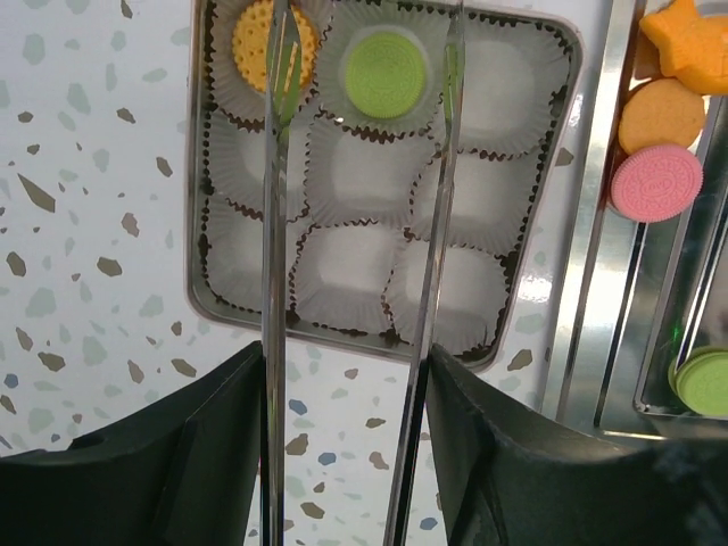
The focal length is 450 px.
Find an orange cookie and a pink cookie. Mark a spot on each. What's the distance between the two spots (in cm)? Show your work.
Orange cookie: at (663, 114), depth ≈ 23.6 cm
Pink cookie: at (658, 181), depth ≈ 24.3 cm
Gap across the image ≈ 3.5 cm
Depth gap = 24.3 - 23.6 = 0.7 cm
Straight-line distance = sqrt(gap across the image^2 + depth gap^2) = sqrt(3.5^2 + 0.7^2) = 3.6 cm
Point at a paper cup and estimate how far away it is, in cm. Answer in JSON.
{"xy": [473, 295], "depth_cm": 28.2}
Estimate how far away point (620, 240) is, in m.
0.27
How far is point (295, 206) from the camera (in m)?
0.25
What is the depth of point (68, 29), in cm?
26.8
